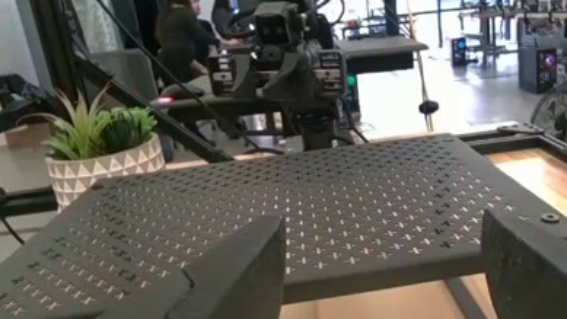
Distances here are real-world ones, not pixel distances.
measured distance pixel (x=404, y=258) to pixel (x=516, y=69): 599.0 cm.
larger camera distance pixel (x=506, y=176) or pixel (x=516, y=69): Pixel (x=516, y=69).
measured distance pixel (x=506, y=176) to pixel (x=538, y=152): 49.9 cm.
